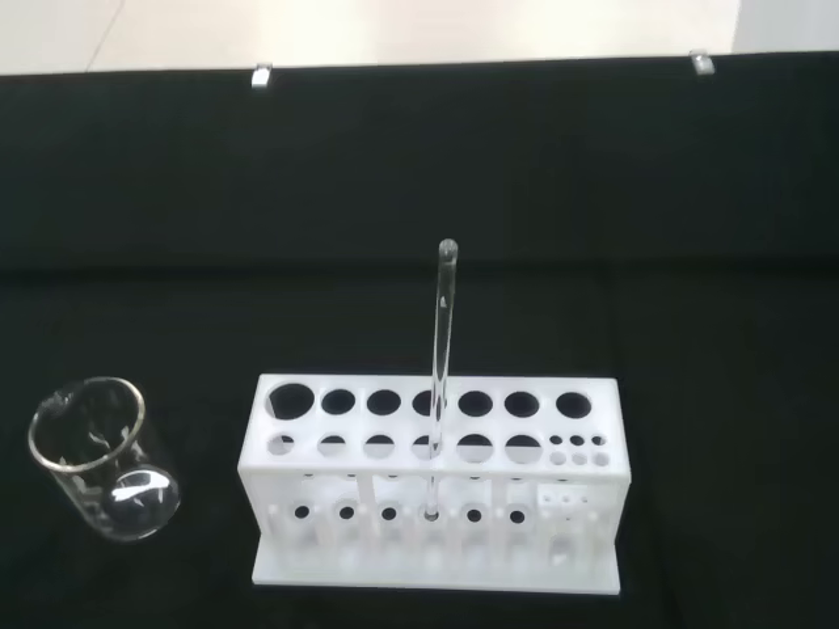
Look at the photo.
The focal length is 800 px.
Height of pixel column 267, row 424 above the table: 87 mm
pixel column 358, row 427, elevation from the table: 88 mm
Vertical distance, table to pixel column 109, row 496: 54 mm
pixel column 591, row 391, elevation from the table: 90 mm
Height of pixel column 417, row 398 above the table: 82 mm
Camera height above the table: 487 mm
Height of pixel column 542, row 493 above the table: 22 mm
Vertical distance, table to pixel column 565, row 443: 89 mm
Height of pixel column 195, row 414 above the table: 0 mm
